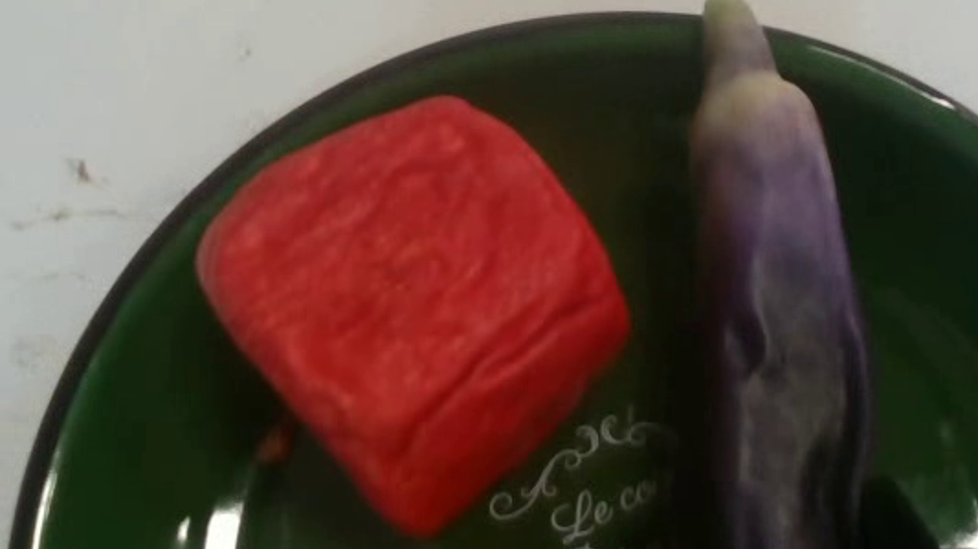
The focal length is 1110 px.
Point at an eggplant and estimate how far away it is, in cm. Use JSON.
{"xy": [780, 309], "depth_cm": 16.9}
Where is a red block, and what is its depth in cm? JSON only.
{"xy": [410, 276], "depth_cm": 18.0}
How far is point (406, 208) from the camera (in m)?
0.183
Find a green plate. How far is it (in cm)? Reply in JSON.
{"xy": [166, 537], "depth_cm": 21.6}
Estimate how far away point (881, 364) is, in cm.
22.8
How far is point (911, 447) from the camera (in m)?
0.225
